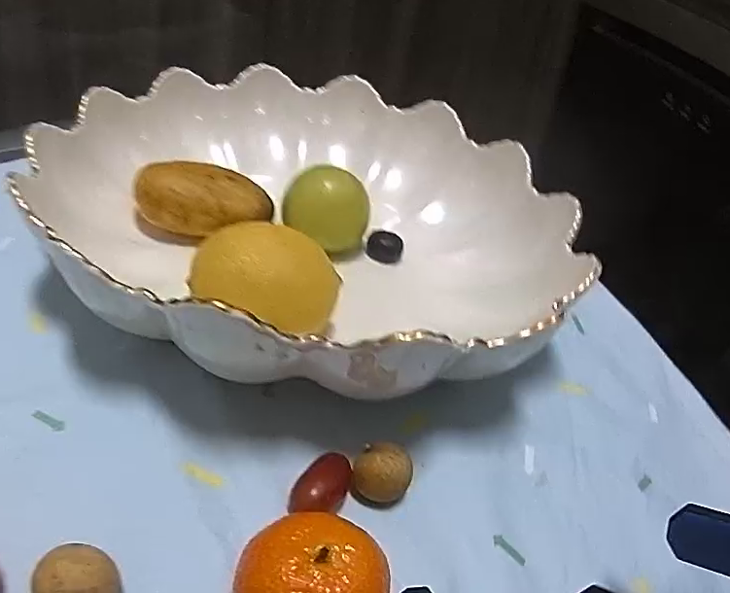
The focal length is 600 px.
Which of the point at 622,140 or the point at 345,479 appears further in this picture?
the point at 622,140

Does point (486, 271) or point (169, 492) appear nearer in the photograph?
point (169, 492)

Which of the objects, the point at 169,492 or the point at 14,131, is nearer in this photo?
the point at 169,492

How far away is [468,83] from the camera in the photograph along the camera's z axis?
75.5 centimetres

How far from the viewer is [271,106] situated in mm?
389

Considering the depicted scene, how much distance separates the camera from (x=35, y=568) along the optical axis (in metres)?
0.14

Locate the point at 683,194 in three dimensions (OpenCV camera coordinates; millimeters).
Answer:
(376, -136, 622)

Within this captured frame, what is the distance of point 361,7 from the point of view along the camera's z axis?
24.92 inches

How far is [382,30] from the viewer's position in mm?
662

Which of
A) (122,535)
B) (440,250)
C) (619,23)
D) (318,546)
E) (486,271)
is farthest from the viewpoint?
(619,23)

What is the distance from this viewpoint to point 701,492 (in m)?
0.26

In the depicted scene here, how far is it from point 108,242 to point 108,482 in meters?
0.14

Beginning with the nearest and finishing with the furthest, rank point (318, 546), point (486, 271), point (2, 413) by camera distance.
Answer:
point (318, 546) < point (2, 413) < point (486, 271)

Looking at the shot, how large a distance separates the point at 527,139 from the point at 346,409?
0.69m

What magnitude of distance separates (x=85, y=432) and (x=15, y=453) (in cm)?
2.9

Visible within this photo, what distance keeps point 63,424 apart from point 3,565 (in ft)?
0.21

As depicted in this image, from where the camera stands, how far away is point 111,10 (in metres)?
0.51

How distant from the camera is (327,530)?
0.522ft

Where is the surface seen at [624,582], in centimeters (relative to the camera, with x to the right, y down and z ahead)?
(11.2, 10.4, 20.7)

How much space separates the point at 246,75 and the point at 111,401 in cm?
25.6

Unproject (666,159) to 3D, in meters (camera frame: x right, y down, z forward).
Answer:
(0.362, -0.176, 0.634)

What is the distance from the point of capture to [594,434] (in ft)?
0.88

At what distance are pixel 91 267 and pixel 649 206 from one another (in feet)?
2.19
